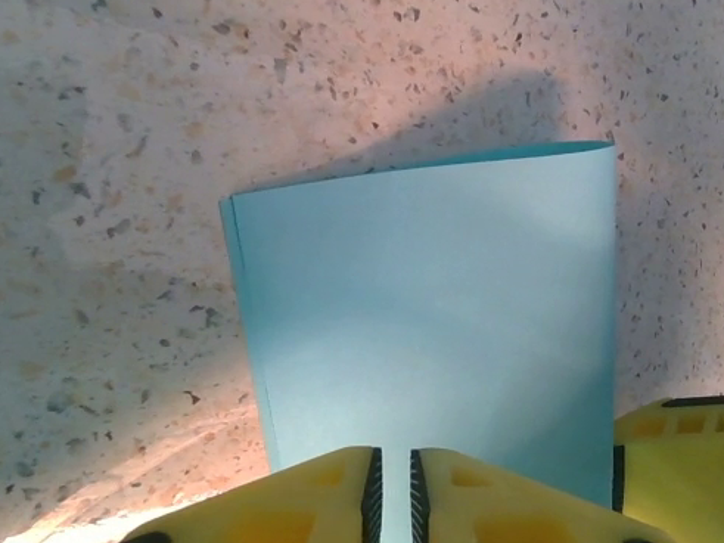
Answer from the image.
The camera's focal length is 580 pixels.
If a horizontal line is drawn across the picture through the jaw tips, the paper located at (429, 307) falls above it.
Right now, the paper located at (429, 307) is 3 centimeters from the gripper tips.
